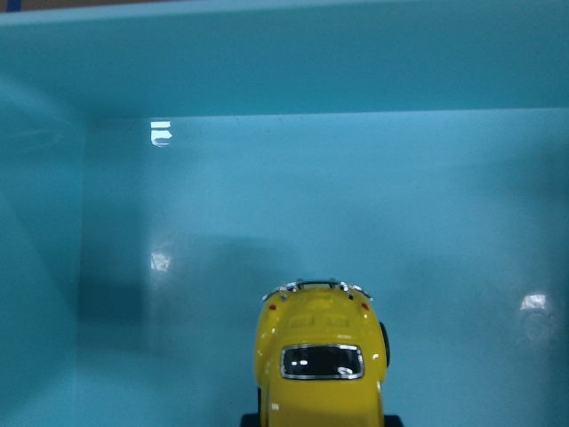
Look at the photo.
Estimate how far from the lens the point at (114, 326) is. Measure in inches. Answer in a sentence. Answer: The z-distance from the camera to the point at (114, 326) is 9.4in.
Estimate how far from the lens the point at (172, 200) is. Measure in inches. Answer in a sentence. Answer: The z-distance from the camera to the point at (172, 200) is 9.3in.
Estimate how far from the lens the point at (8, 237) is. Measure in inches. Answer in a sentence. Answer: The z-distance from the camera to the point at (8, 237) is 7.7in.
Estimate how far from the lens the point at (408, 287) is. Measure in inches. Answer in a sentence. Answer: The z-distance from the camera to the point at (408, 287) is 8.4in.
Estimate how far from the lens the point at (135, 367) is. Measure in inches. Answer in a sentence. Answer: The z-distance from the camera to the point at (135, 367) is 9.3in.
